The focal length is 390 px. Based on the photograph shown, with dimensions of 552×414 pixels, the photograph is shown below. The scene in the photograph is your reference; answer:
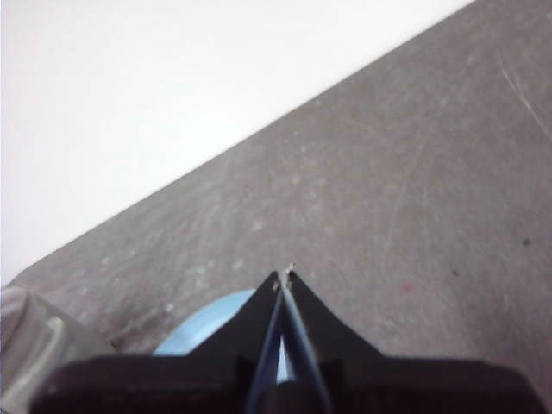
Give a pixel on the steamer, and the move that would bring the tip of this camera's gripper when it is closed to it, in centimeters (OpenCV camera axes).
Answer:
(34, 354), offset (-19.5, 9.1, 17.3)

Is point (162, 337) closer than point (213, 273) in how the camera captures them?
Yes

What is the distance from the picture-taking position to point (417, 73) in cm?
57.9

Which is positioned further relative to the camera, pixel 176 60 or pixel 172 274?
pixel 176 60

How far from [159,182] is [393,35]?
56.4cm

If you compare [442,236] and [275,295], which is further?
[442,236]

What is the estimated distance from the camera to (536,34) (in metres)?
0.478

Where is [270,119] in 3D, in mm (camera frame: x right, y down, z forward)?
(-26, -176, 789)

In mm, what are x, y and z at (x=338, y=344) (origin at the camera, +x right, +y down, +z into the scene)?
(12, 30, 83)

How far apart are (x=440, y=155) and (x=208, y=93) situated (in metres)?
0.499

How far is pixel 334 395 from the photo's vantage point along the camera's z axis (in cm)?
6.5

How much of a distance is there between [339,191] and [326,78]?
36.6 centimetres

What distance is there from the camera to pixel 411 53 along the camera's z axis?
0.647 meters

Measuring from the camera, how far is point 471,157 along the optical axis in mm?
376

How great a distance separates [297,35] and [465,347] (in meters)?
0.608

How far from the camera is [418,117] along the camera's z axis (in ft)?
1.589

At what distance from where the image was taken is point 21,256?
3.215 ft

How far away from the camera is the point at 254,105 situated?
773 mm
